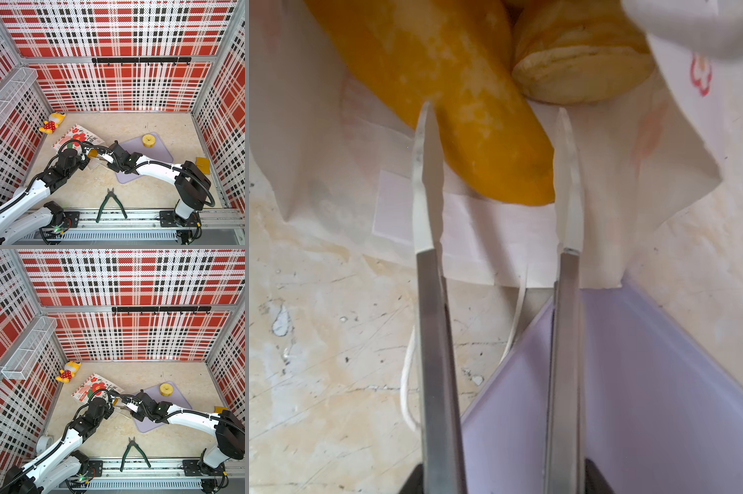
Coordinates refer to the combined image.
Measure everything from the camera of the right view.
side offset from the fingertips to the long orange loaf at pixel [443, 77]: 2.5 cm left
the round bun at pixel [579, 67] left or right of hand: right
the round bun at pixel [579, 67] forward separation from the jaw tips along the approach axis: 14.8 cm
